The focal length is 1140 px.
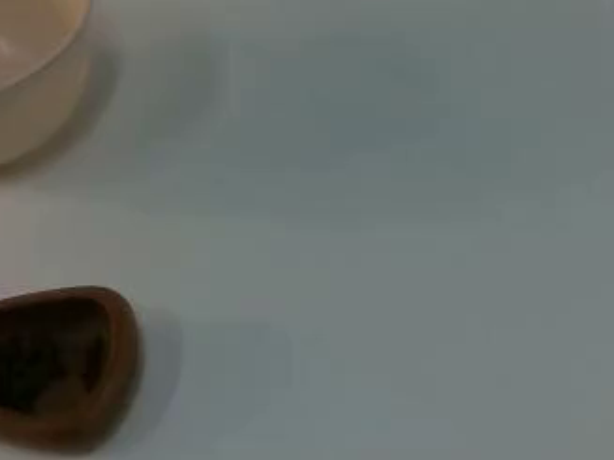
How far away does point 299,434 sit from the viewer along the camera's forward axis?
45.8 centimetres

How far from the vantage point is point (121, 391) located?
0.463m

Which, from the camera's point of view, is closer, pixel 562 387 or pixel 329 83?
pixel 562 387

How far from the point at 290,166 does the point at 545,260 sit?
13.6 cm

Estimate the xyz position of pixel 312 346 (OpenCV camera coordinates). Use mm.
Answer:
(2, 50, 488)

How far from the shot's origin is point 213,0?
66.5 centimetres

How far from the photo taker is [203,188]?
1.843 feet

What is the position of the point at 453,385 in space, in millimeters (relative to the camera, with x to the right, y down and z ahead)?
(60, 65, 467)

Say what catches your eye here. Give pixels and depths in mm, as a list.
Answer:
- cup (25,367): 488 mm

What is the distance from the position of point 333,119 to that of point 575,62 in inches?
5.23

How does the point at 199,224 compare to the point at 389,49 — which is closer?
the point at 199,224

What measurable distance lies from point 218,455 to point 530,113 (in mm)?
244

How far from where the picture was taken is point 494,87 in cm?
59.4

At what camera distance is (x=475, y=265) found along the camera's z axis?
20.12 inches

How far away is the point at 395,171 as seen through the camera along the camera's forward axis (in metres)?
0.558

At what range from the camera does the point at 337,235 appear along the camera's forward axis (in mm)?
532

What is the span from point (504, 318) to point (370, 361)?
0.062 meters

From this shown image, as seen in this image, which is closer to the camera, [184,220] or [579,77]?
[184,220]
